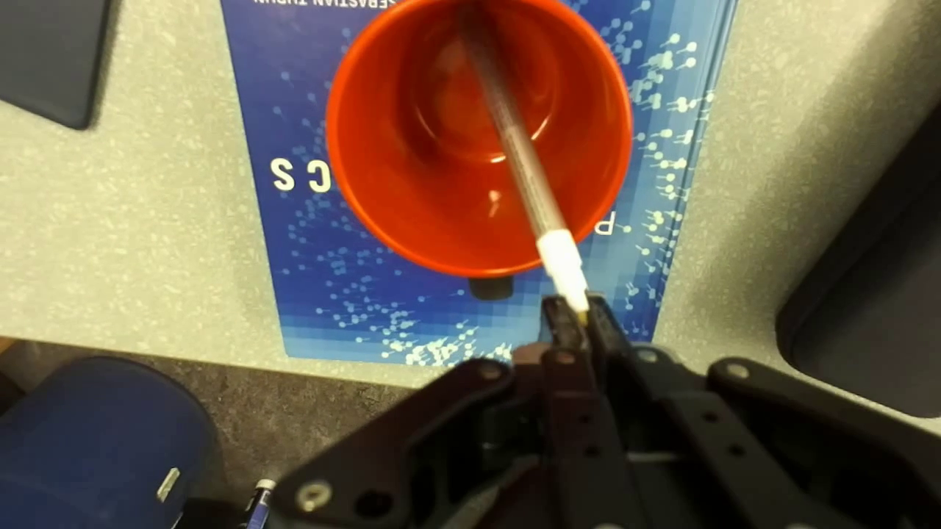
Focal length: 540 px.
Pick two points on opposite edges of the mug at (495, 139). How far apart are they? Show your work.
Real size ≈ 8.7 cm
Edge pixels: (326, 139), (631, 139)
Size in the image = 631 − 326 = 305 px
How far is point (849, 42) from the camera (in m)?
0.25
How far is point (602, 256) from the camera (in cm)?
27.1
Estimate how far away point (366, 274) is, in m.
0.28
